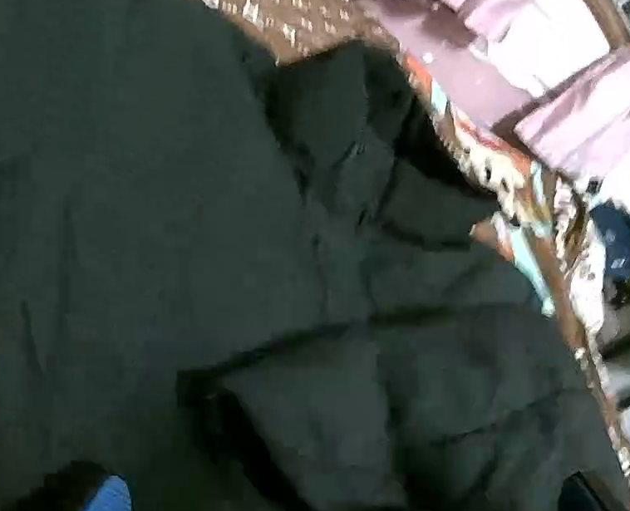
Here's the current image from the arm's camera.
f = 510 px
How much farther into the scene does the surface at (x=511, y=108) lie than the surface at (x=70, y=141)? Tell me briefly. -> Depth difference is 114.6 centimetres.
Which is closest to the camera between the surface at (x=509, y=277) and the jacket seen at (x=88, y=202)? Tell me briefly. -> I'd say the jacket seen at (x=88, y=202).
which one is more distant the surface at (x=102, y=210) or the surface at (x=584, y=251)
Tell me briefly. -> It would be the surface at (x=584, y=251).
how far apart the surface at (x=509, y=277) and the jacket seen at (x=88, y=202)
Tell me briefly. -> Estimated: 42.3 centimetres.
How far does the camera sit from the surface at (x=516, y=252)? Tell me briefly. -> 101.3 centimetres.
From this vantage point, how far off is the surface at (x=325, y=74)? Tell me briefly. -> Close to 33.9 centimetres.
